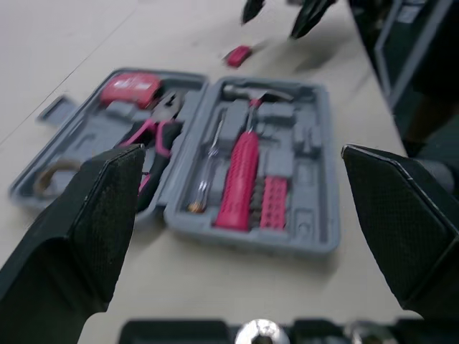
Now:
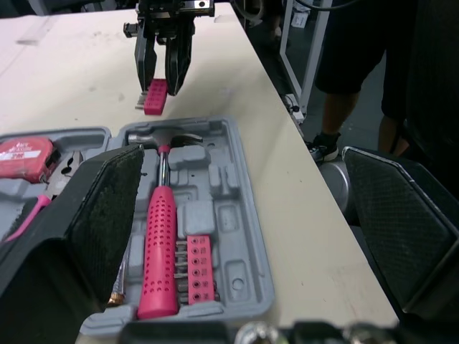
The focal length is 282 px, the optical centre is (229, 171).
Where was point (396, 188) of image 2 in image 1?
on the gripper
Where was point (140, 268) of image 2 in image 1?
[220, 194]
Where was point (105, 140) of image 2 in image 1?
[203, 87]
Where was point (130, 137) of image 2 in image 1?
[226, 88]
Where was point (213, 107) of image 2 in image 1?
[304, 77]
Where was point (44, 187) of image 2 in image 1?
[150, 114]
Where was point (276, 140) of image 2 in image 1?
[363, 117]
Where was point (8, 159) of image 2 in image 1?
[125, 87]
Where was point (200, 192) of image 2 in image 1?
[283, 145]
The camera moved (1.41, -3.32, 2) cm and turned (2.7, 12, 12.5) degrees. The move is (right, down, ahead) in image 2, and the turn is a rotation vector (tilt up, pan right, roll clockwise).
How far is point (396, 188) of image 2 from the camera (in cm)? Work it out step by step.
Match in image 1: it moves with the camera, so can't triangulate
Depth by eye ~ 7.1 cm
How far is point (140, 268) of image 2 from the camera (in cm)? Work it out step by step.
Match in image 1: (220, 194)
Lens distortion: small
With the camera's turn undone = (220, 194) rotated by (-2.7, -12, -12.5) degrees = (167, 216)
Parallax in y = 216 - 268 = -52 px
Pixels from centre = 216 - 171 = 45 px
Depth = (focal length * move down - pixels from centre * move ahead) / parallax = (282 * (-3.32) - 45 * 2) / (-52) = (-936.24 - 90) / (-52) = -1026.24 / (-52) = 19.7 cm
